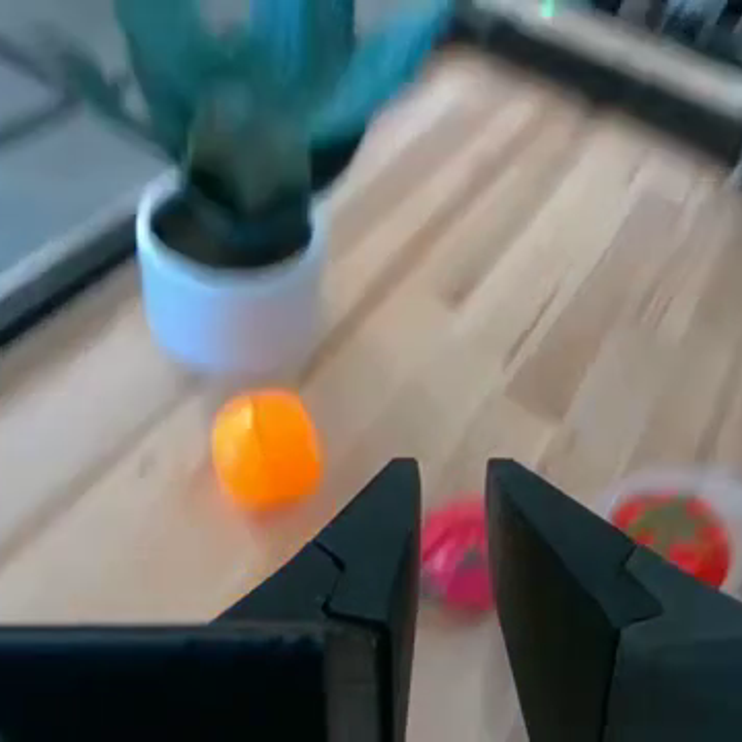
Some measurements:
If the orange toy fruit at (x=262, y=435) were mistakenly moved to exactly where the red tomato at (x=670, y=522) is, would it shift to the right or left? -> right
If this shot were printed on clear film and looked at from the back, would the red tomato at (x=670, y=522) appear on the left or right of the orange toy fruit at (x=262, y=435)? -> left
